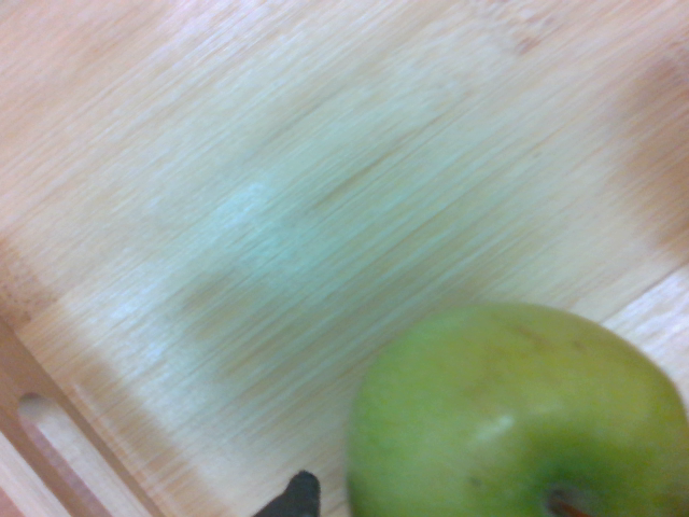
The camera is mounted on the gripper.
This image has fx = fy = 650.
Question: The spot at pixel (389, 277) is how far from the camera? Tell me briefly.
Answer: The spot at pixel (389, 277) sits about 17 centimeters away.

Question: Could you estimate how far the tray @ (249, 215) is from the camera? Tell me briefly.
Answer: Maybe 17 centimeters.

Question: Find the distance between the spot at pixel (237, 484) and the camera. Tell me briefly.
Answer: Estimated at 17 centimeters.

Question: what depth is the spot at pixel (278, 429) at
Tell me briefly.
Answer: Roughly 17 centimeters from the viewpoint.

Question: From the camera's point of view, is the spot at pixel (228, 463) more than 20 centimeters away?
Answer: No.

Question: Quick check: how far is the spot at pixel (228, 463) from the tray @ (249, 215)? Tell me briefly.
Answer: They're about 6 centimeters apart.

